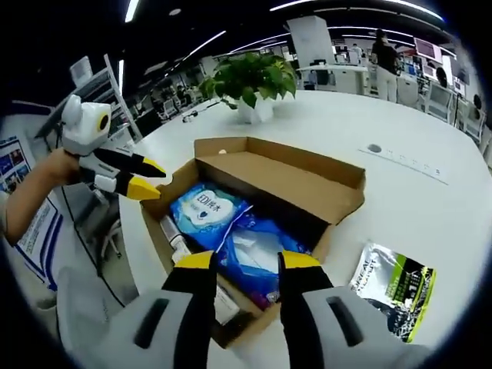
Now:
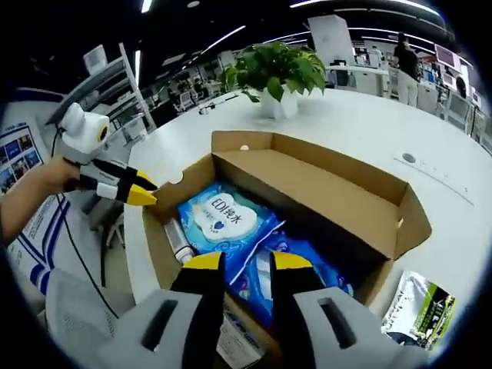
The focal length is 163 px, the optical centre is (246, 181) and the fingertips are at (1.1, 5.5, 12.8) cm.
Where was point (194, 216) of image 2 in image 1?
[184, 210]
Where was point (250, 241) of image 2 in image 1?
[228, 223]
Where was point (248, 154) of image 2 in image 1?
[226, 157]
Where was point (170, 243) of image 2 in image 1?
[165, 234]
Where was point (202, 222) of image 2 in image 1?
[190, 214]
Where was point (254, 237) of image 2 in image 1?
[230, 219]
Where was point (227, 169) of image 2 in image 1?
[208, 170]
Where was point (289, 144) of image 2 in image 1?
[261, 146]
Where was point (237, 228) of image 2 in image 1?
[218, 215]
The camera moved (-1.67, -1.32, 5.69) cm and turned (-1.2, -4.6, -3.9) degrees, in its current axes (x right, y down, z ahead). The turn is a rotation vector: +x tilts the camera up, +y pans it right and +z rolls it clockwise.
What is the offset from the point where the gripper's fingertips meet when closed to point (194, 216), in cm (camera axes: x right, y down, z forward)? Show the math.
Match in image 1: (184, 210)
Lens distortion: small
With the camera's turn undone = (184, 210) rotated by (1.2, 4.6, 3.9) degrees = (197, 202)
Disparity in y = 202 - 216 = -14 px
Pixels from centre = 202 - 181 = 21 px
Depth = (focal length * move down - pixels from centre * move ahead) / disparity = (163 * (-1.32) - 21 * 5.69) / (-14) = (-215.16 - 119.49) / (-14) = -334.65 / (-14) = 23.9 cm
Right of the camera ≈ -8.1 cm
Down from the camera ≈ 5.4 cm
Offset = (right, down, depth) - fingertips = (-8.1, 5.4, 23.9) - (1.1, 5.5, 12.8) = (-9.2, -0.1, 11.1) cm
Is that point where the fingertips would close? no
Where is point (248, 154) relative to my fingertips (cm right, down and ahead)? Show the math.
Match in image 1: (226, 157)
Lens distortion: small
With the camera's turn undone = (226, 157) rotated by (1.2, 4.6, 3.9) degrees = (241, 153)
Disparity in x = 241 - 248 = -7 px, too small to triangulate
Estimated depth ≈ 28.4 cm
Right of the camera = (x - centre x) * depth / focal length = (248 - 246) * 28.4 / 163 = 0.3 cm
Down from the camera = (y - centre y) * depth / focal length = (154 - 181) * 28.4 / 163 = -4.7 cm
Offset = (right, down, depth) - fingertips = (0.3, -4.7, 28.4) - (1.1, 5.5, 12.8) = (-0.8, -10.2, 15.6) cm
Is that point where the fingertips would close? no
